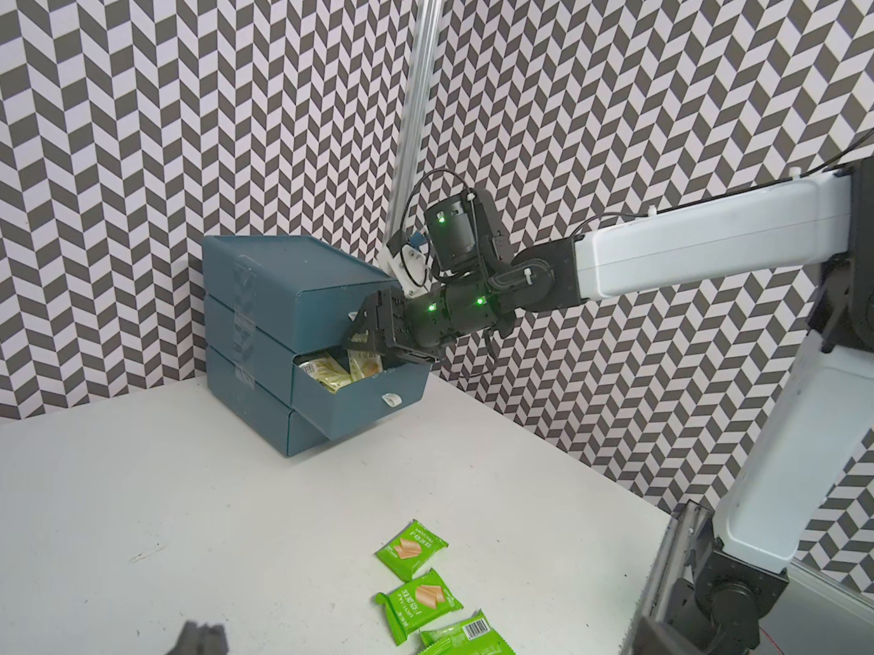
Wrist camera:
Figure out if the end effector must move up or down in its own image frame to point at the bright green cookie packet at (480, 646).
Down
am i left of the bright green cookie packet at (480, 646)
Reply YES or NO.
YES
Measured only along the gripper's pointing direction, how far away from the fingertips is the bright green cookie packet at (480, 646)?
20.3 centimeters
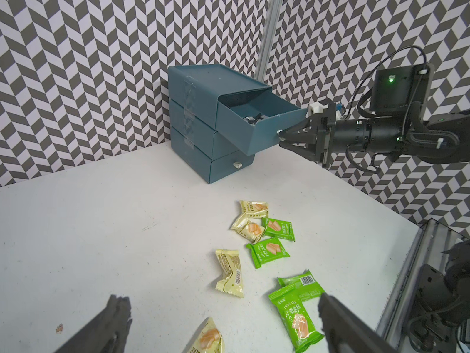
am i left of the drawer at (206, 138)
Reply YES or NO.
NO
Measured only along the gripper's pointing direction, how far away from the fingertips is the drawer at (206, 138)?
42.4 centimeters
